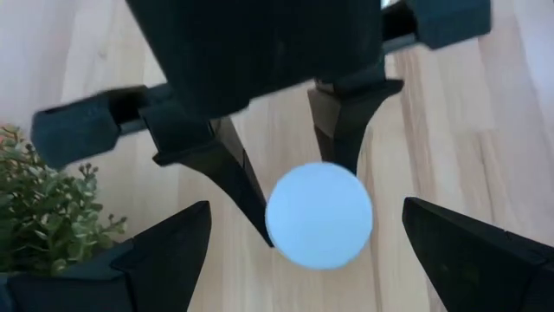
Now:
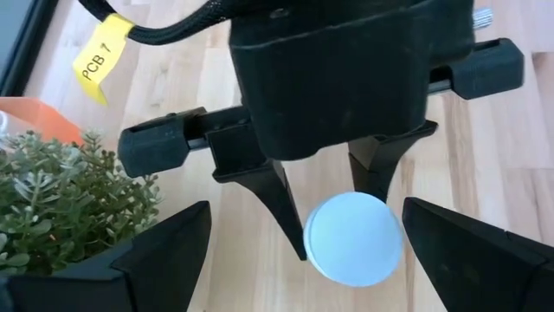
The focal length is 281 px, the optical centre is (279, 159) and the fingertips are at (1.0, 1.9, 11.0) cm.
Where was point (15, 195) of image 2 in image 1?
out of view
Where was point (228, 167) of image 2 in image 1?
[169, 148]
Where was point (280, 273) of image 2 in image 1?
[248, 264]
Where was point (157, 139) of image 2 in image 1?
[78, 119]
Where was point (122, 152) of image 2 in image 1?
[36, 138]
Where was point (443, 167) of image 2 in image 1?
[400, 136]
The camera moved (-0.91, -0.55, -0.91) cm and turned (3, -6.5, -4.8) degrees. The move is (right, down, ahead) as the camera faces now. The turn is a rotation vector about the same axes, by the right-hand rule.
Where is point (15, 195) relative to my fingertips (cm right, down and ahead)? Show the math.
In image 1: out of view, so can't triangulate
Estimated depth ≈ 13.4 cm
Right of the camera ≈ -12.8 cm
Down from the camera ≈ 1.7 cm
From the fingertips = (right, down, depth) − fingertips = (-12.8, 1.7, 13.4) − (1.0, 1.9, 11.0) = (-13.8, -0.2, 2.4) cm
Between the fingers? no
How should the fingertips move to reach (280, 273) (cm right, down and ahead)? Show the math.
In image 1: (248, 264)
Lens distortion: small
Without the rotation = (248, 264) rotated by (-3, 6.5, 4.8) degrees = (270, 279)
Shift in x = 270 − 280 = -10 px
Pixels from centre = 270 − 279 = -9 px
Depth = (focal length × move right − pixels from centre × move ahead) / shift = (281 × (-0.91) − (-9) × (-0.91)) / (-10) = (-255.71 − 8.19) / (-10) = -263.9 / (-10) = 26.4 cm
Right of the camera = (x − centre x) × depth / focal length = (280 − 279) × 26.4 / 281 = 0.1 cm
Down from the camera = (y − centre y) × depth / focal length = (273 − 159) × 26.4 / 281 = 10.7 cm
From the fingertips = (right, down, depth) − fingertips = (0.1, 10.7, 26.4) − (1.0, 1.9, 11.0) = (-0.9, 8.8, 15.4) cm
Between the fingers? no
